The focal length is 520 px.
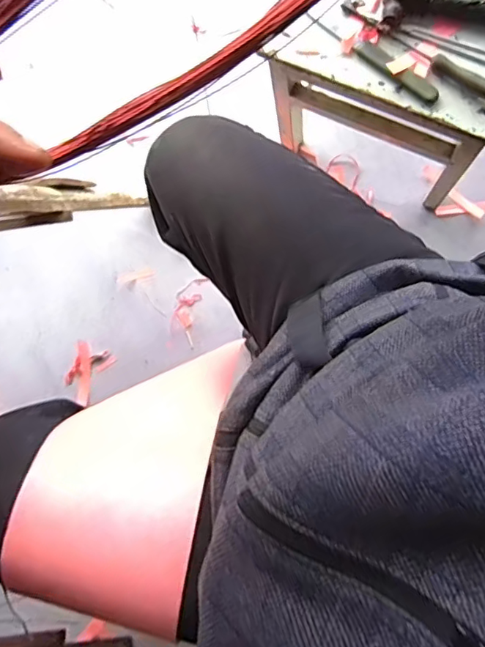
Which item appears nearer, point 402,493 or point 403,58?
point 402,493

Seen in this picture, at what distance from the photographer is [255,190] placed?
1.795 feet

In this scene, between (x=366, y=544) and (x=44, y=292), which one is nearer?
(x=366, y=544)

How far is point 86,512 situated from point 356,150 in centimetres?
75.0

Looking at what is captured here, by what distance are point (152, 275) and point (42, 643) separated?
55.0cm

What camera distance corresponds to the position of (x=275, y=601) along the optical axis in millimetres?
271

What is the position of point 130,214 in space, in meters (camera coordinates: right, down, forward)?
(-0.215, -0.221, 1.028)

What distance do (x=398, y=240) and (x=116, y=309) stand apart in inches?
25.76

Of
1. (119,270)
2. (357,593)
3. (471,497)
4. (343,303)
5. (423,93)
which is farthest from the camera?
(119,270)

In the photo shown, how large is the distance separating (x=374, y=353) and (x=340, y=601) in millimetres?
137

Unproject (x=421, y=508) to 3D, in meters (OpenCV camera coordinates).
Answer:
(0.071, 0.070, 0.217)

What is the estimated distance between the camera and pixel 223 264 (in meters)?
0.595

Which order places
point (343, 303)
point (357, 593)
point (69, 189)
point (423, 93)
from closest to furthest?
point (357, 593) → point (343, 303) → point (423, 93) → point (69, 189)

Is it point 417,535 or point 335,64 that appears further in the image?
point 335,64

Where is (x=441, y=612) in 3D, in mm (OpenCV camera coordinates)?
(80, 110, 225)

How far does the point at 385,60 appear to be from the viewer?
0.605 meters

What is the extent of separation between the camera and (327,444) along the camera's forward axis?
25.5 centimetres

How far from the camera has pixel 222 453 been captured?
0.469 meters

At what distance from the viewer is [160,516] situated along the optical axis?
0.523 metres

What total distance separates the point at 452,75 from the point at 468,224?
418 millimetres

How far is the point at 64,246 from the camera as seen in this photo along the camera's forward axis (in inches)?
40.84

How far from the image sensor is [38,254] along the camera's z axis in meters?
1.047

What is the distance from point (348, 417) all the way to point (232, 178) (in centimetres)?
36.0
